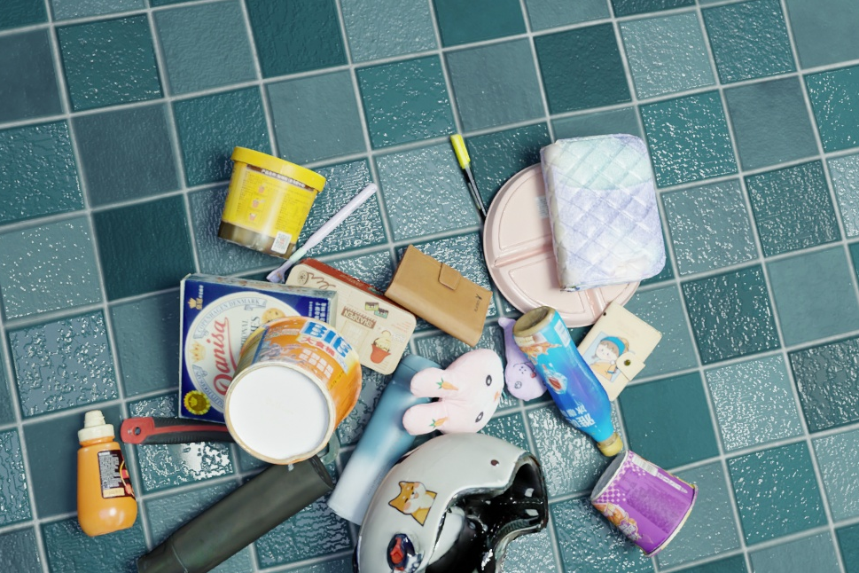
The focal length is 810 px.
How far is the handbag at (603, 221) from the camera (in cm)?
104.1
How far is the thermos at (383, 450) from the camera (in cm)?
102.3
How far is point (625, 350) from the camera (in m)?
1.060
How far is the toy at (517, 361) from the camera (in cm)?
106.4
